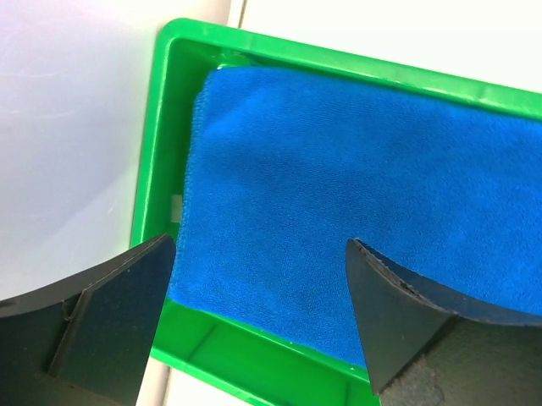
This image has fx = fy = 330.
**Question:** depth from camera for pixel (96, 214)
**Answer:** 22.4 cm

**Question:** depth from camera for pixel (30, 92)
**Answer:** 15.7 cm

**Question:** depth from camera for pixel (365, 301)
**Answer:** 11.8 cm

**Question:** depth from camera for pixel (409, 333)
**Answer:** 8.0 cm

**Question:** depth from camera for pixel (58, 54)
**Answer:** 16.3 cm

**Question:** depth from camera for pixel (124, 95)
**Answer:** 20.8 cm

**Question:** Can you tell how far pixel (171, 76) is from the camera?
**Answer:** 21.5 cm

